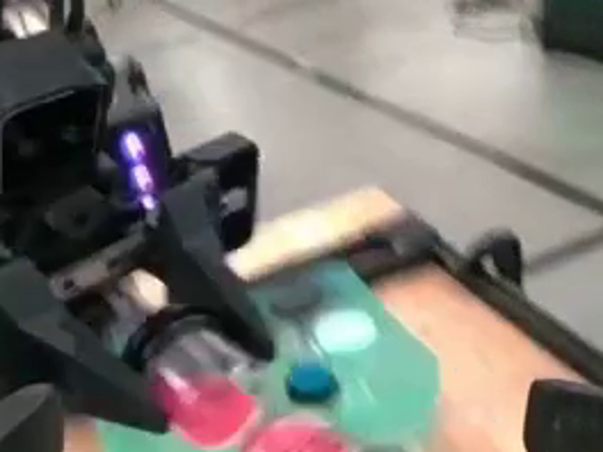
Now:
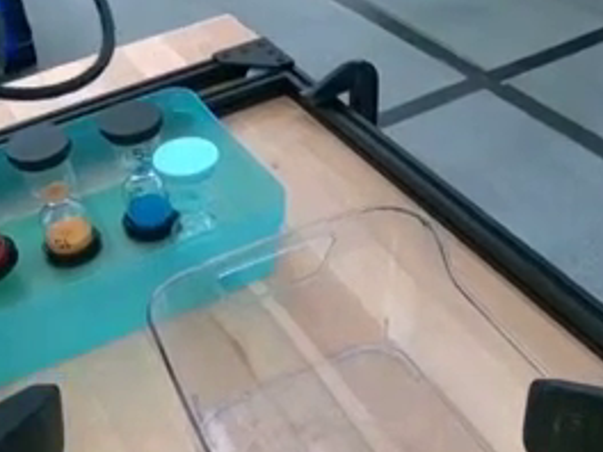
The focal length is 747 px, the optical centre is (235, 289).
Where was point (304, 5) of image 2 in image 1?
[441, 160]
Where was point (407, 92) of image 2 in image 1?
[551, 240]
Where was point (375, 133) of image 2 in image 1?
[521, 298]
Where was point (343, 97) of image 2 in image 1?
[487, 264]
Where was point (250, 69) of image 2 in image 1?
[396, 239]
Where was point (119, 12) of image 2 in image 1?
[268, 180]
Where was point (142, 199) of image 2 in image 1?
[302, 365]
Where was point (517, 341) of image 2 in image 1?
out of view
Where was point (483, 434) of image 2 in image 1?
out of view
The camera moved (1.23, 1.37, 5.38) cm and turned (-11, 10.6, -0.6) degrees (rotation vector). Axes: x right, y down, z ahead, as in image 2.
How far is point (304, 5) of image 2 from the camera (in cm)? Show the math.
Match in image 1: (441, 160)
Lens distortion: small
Without the rotation = (441, 160) rotated by (11, -10.6, 0.6) degrees = (307, 14)
Shift in y = 14 − 5 = 9 px, too small to triangulate
Depth by eye ≈ 274.0 cm
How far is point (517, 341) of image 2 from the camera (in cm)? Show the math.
Match in image 1: out of view, so can't triangulate
Depth by eye ≈ 48.6 cm
